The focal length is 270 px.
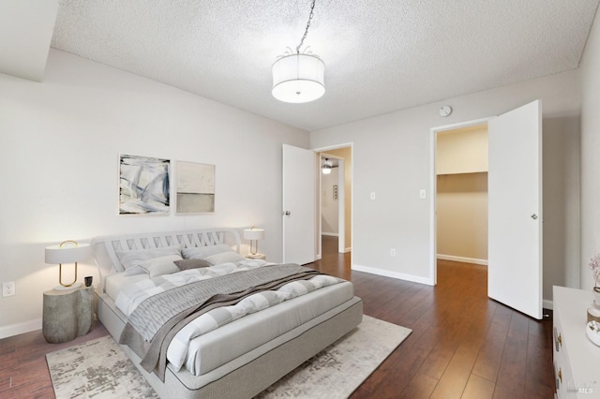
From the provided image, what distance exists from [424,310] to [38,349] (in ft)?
12.1

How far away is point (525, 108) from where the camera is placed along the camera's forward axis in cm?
290

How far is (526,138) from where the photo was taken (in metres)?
2.88

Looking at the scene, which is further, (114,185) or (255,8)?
(114,185)

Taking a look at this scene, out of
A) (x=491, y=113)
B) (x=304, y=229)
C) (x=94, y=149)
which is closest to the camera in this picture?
(x=94, y=149)

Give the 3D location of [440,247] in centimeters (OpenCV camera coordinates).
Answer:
(310, 107, 588)

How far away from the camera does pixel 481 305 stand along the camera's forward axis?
3.17 meters

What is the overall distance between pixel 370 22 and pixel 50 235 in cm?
354

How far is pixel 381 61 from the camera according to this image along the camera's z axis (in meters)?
2.81

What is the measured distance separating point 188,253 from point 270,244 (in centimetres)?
178

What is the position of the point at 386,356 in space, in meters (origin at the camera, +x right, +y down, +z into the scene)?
(0.69, 1.25, 2.12)

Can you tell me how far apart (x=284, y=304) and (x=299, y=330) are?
202 millimetres

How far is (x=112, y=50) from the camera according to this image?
105 inches

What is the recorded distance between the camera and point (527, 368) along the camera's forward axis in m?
1.99

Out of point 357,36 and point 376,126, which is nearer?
point 357,36

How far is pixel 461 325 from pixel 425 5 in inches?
114

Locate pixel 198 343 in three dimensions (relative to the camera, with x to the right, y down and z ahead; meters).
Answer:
(-0.55, 0.78, 1.44)

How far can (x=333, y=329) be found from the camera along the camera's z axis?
86.0 inches

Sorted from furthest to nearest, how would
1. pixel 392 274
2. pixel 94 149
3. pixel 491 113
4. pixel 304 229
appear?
pixel 304 229 → pixel 392 274 → pixel 491 113 → pixel 94 149

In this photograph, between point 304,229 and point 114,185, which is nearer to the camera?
point 114,185

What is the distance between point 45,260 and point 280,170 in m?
3.41

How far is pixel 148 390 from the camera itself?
1.73 meters

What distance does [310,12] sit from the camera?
6.86ft
